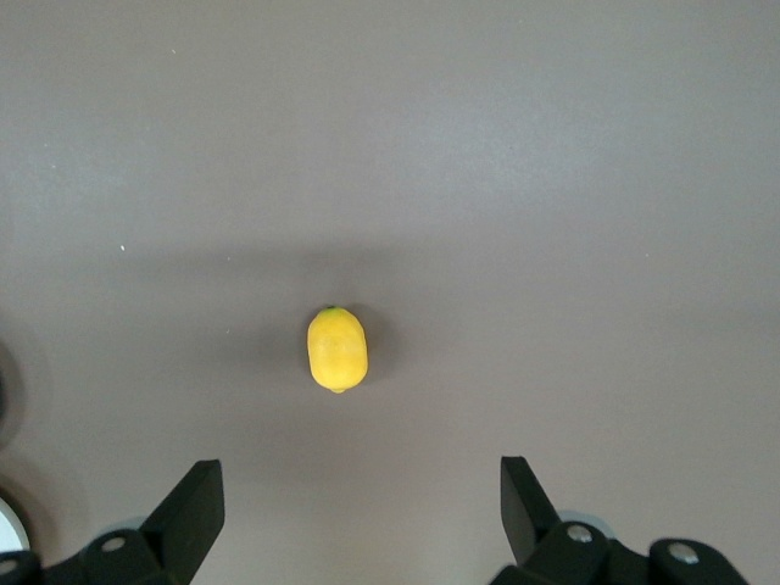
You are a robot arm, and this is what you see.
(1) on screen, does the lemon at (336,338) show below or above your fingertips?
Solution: Above.
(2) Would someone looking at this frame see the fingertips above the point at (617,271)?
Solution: No.
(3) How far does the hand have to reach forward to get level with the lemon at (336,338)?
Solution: Approximately 300 millimetres.
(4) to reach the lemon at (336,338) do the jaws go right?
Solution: No
